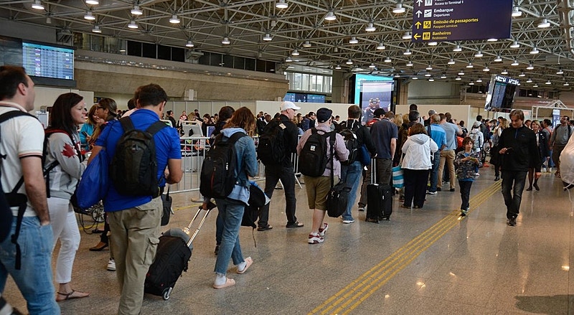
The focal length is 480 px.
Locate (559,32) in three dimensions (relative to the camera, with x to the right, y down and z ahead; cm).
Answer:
(1392, -638, 2472)

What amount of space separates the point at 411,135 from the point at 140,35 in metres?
20.7

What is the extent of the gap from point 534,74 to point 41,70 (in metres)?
35.5

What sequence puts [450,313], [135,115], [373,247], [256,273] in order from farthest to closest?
[373,247] > [256,273] > [450,313] > [135,115]

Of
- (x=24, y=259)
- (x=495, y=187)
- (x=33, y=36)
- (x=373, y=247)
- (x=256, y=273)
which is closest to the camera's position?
(x=24, y=259)

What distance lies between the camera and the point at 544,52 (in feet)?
91.1

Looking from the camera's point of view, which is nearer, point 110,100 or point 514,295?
point 514,295

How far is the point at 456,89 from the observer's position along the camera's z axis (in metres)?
48.8

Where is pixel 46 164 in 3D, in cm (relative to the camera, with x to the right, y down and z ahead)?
(-177, 5, 356)

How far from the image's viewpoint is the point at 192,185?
36.9 feet

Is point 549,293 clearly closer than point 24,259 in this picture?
No

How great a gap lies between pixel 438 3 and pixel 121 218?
1090 centimetres

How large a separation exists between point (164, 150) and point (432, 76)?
42247mm

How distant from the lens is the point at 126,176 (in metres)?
3.08

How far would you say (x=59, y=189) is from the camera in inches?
143

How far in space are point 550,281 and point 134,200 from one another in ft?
14.2

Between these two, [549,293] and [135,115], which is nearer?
[135,115]

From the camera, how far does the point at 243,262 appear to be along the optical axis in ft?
16.4

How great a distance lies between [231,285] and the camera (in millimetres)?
4609

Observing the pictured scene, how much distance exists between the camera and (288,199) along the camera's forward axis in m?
7.06

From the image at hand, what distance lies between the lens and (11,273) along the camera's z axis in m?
2.50

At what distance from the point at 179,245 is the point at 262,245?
6.81ft

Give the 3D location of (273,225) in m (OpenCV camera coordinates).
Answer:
(-0.21, 1.03, 7.33)
